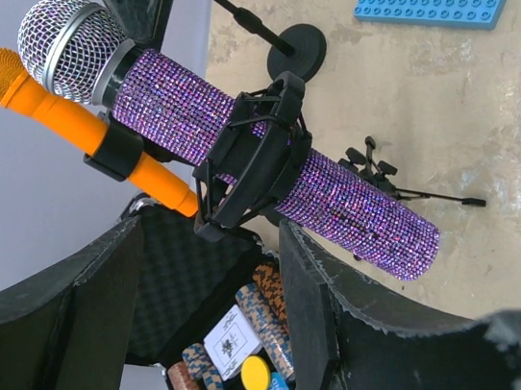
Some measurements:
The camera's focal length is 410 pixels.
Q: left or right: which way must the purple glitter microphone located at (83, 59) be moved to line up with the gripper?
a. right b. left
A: a. right
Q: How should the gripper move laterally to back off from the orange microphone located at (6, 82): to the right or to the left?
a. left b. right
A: b. right
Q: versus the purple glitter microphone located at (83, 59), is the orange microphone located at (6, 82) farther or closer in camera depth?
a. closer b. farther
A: b. farther
